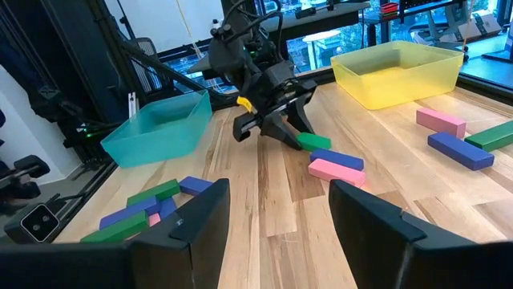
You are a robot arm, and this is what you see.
Query: Suppose a hand passes sideways just in front of the lens, blocking the purple-blue block located at (x=148, y=205) later than the pink block located at (x=438, y=121). From which side, left or right, did it enter?
Result: Right
Query: Would the pink block located at (x=438, y=121) have to move leftward in the image to sit directly above or below the purple-blue block located at (x=148, y=205)?
Result: Yes
Query: If the camera image were mistakenly flipped horizontally, would the blue block located at (x=476, y=159) appear to the left or right of the gripper?
Result: Left
Query: Should a person facing the camera turn right to look at the blue block located at (x=476, y=159)?
Result: No
